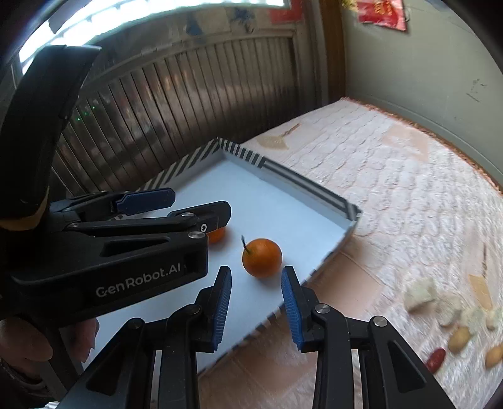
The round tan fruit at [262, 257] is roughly 1.2 inches across.
